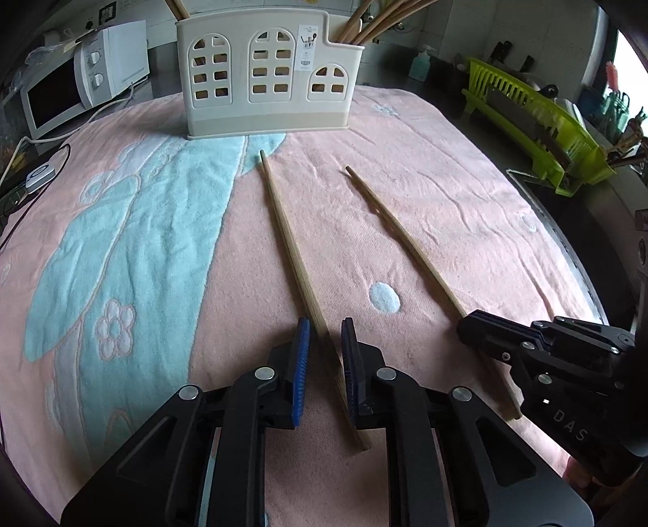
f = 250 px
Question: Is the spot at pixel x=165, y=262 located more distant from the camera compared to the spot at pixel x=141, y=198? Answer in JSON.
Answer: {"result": false}

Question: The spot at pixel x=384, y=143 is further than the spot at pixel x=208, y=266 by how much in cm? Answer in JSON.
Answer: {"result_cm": 12.0}

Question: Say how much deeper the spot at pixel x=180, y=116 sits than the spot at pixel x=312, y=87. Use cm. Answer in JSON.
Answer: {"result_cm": 5.0}

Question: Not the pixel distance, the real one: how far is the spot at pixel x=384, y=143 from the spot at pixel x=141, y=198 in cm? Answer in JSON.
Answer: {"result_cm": 26.1}

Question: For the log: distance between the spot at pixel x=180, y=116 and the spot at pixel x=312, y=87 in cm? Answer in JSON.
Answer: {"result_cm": 20.2}

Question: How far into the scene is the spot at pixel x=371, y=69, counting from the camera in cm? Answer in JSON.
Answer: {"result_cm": 69.9}

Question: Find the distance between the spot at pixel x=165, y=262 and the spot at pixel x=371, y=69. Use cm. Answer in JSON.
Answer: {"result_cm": 93.6}

